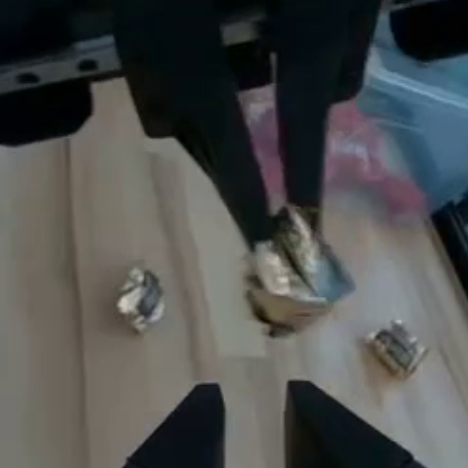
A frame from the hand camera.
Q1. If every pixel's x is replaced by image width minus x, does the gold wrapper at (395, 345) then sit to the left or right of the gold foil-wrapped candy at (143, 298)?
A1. Left.

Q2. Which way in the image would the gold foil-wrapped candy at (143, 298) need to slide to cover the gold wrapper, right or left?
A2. Right.

